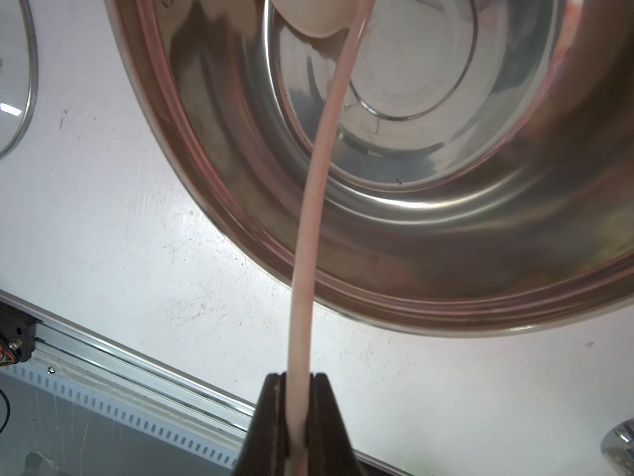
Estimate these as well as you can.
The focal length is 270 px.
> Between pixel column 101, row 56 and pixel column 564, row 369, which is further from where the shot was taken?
pixel column 564, row 369
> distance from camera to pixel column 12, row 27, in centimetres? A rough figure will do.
20 centimeters
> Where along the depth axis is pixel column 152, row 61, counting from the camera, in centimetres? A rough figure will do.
11 centimeters
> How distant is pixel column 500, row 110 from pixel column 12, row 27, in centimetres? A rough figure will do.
38 centimeters
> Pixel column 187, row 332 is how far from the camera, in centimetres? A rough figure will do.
29 centimeters
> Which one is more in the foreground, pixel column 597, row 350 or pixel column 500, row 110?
pixel column 500, row 110
